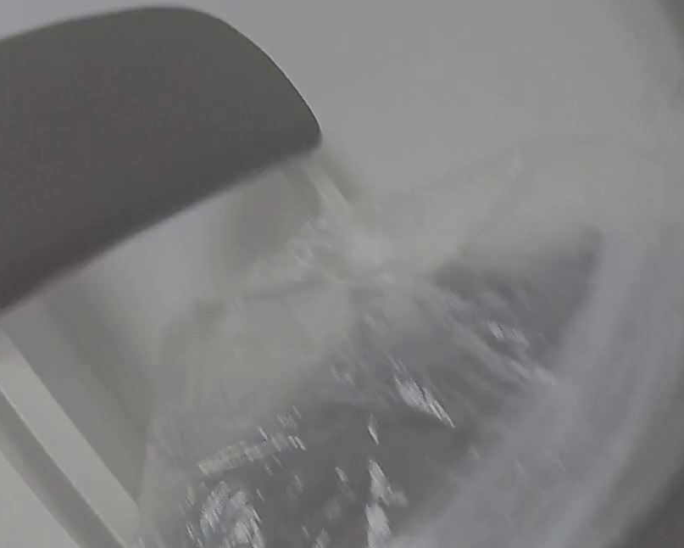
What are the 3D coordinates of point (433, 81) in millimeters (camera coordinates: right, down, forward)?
(133, -257, 619)

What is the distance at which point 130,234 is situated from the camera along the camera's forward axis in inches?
11.19

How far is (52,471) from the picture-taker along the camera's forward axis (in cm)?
21.5

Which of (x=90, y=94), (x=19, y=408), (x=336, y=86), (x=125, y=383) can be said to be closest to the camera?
(x=19, y=408)

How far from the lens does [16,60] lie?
0.26 metres

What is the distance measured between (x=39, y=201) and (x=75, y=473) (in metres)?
0.18

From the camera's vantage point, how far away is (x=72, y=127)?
0.866 ft

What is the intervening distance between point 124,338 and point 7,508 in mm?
291

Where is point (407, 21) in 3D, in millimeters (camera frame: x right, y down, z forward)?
(108, -340, 608)

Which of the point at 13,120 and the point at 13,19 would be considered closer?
the point at 13,120

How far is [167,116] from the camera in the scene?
0.32 metres

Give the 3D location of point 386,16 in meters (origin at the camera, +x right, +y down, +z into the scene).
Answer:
(0.079, -0.342, 0.597)

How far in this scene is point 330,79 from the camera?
57.0 cm

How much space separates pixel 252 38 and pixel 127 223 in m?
0.37

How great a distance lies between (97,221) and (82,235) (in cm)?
1.4

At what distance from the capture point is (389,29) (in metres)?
0.60

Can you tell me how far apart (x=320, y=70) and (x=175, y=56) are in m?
0.25

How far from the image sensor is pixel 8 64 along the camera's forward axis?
253 mm

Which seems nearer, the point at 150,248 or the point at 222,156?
the point at 222,156

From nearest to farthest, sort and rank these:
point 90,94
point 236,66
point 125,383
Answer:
point 90,94, point 236,66, point 125,383

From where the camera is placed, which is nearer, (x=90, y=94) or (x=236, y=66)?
(x=90, y=94)

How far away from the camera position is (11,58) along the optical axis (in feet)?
0.84

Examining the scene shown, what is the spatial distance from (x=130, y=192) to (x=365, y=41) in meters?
0.43
